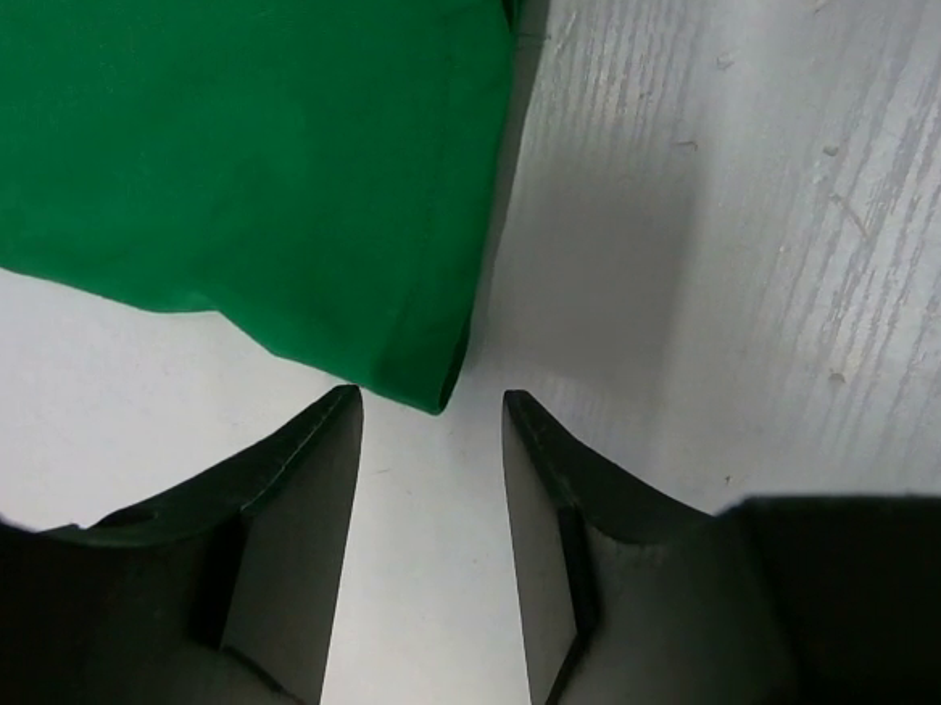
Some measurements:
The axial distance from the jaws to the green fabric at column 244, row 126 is 2.5 inches.
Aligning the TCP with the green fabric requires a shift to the left.
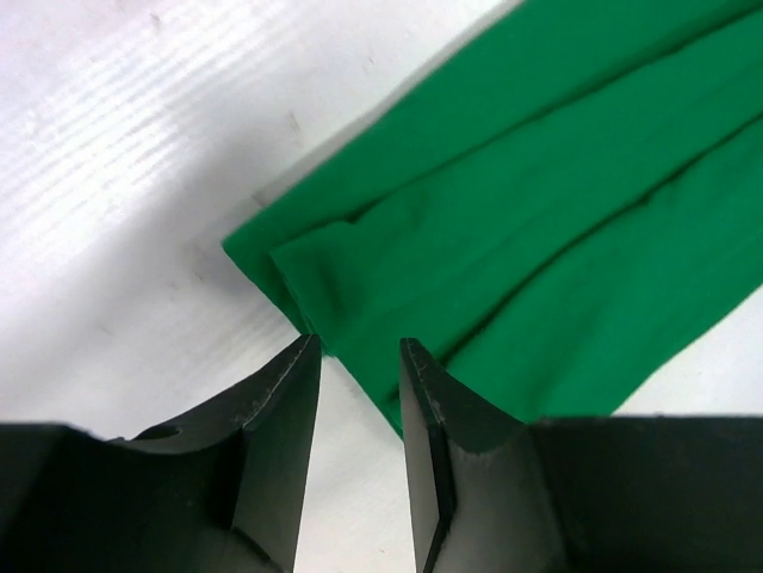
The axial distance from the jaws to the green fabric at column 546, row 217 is 3.1 inches.
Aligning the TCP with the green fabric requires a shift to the right.
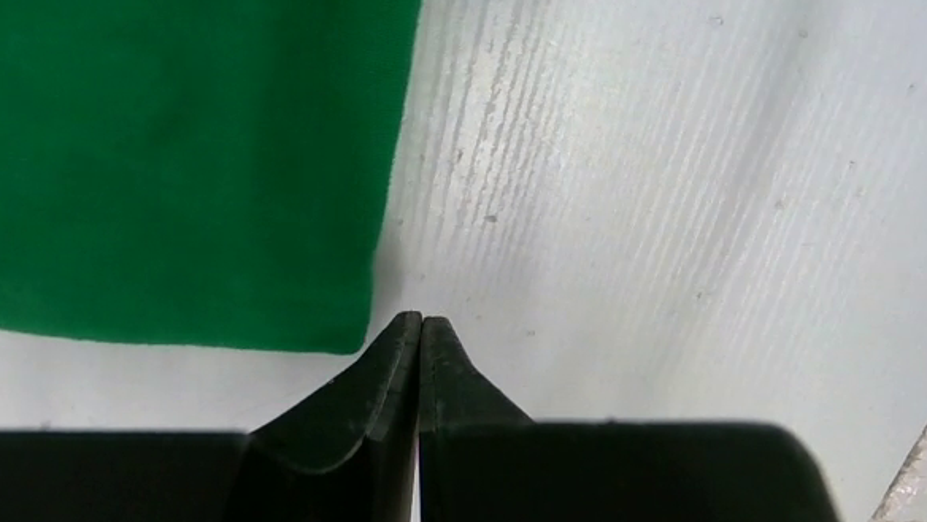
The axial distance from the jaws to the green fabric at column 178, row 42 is 1.1 inches.
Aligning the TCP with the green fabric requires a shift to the left.
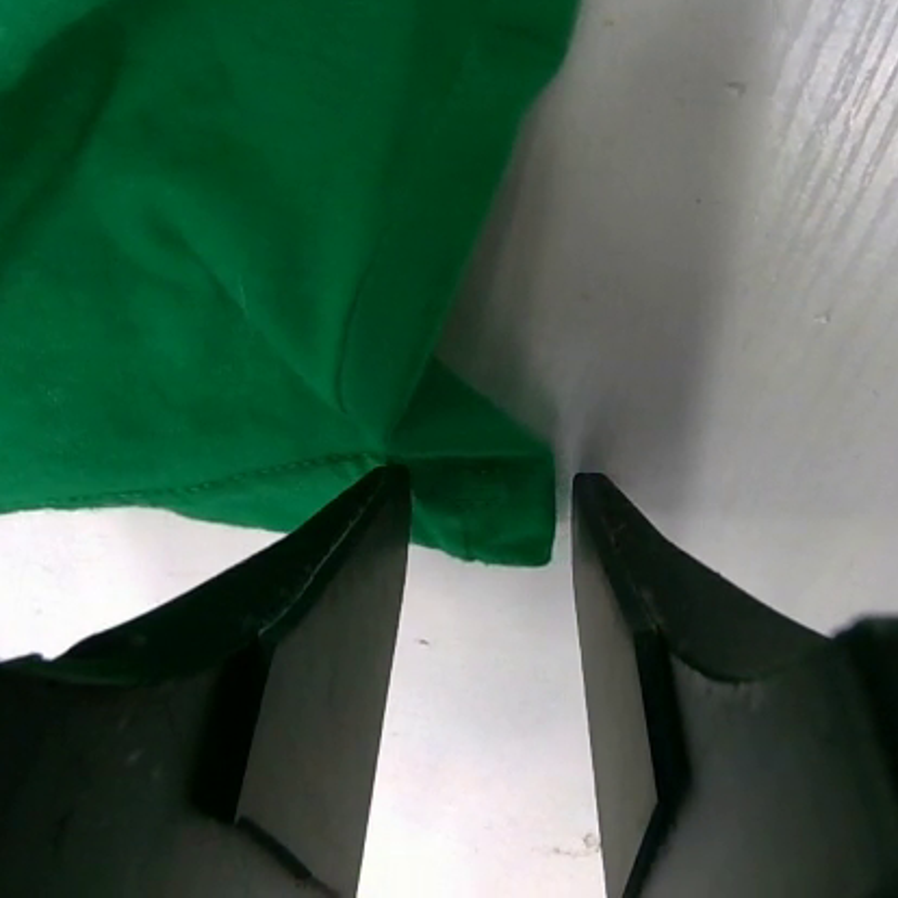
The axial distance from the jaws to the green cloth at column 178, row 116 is 1.1 inches.
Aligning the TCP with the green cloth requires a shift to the left.
